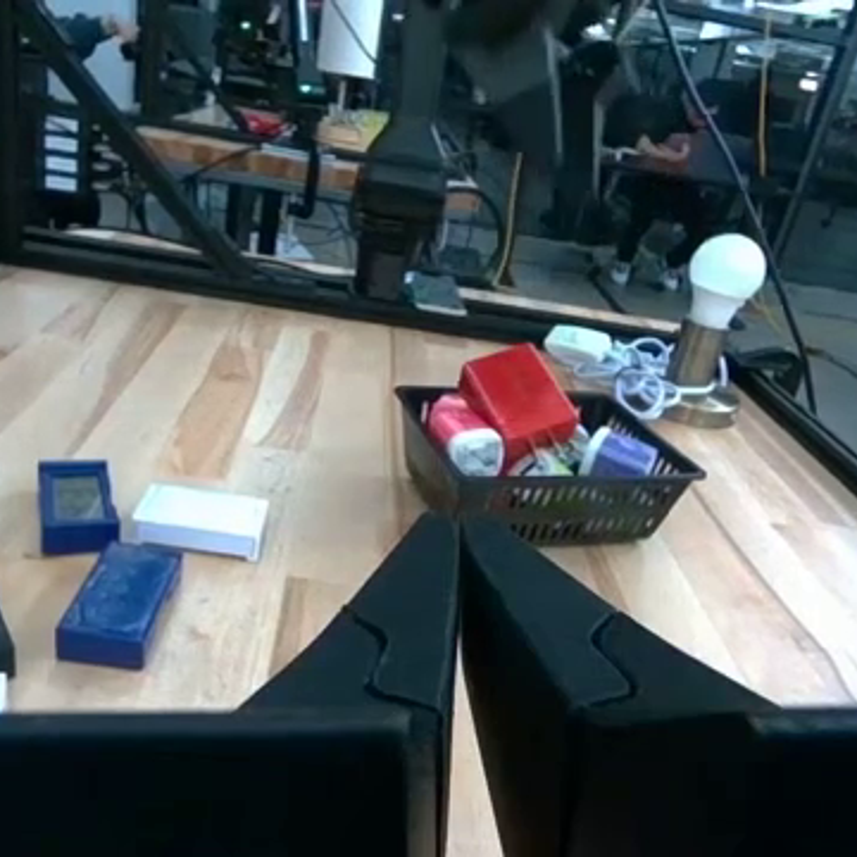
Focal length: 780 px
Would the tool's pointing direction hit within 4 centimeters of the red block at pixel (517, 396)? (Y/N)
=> N
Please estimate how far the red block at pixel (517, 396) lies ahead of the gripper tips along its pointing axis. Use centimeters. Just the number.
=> 30.8
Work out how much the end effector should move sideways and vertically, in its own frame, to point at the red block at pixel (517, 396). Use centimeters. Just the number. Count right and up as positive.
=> [5.3, -7.7]
